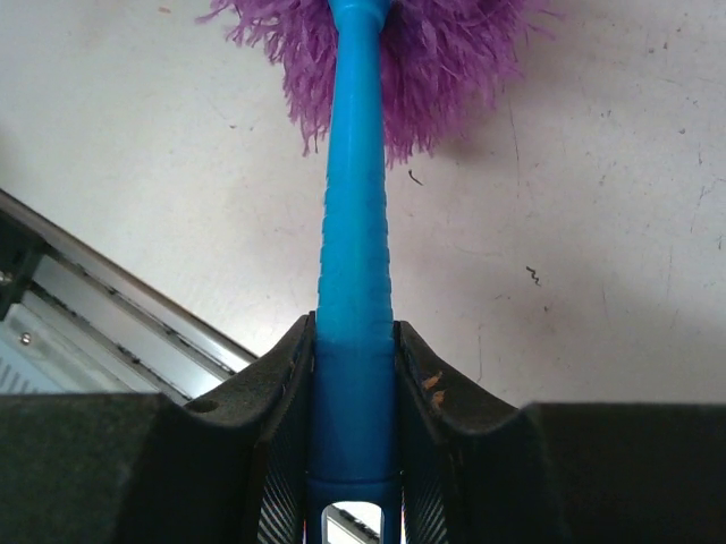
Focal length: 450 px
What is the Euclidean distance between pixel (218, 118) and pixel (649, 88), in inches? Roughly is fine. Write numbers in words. Ten inches
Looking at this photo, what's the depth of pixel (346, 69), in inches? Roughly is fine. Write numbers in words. Six inches
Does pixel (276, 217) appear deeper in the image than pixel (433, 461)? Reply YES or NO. YES
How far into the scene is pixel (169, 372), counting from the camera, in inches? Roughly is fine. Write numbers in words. Eleven inches
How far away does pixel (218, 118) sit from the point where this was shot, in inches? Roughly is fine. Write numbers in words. Twelve inches
